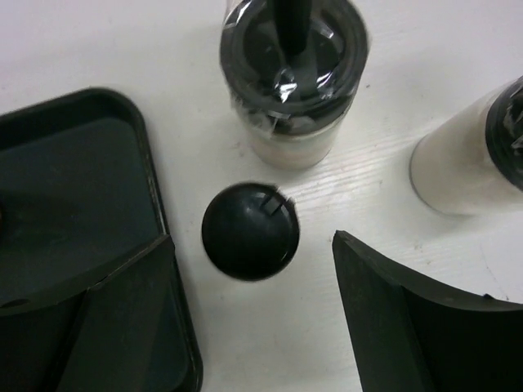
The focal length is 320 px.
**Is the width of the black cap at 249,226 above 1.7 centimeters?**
yes

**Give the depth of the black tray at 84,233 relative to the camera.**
around 24.4 centimeters

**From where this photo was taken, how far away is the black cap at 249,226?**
around 13.0 centimeters

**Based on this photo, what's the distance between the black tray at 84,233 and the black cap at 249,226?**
around 17.5 centimeters

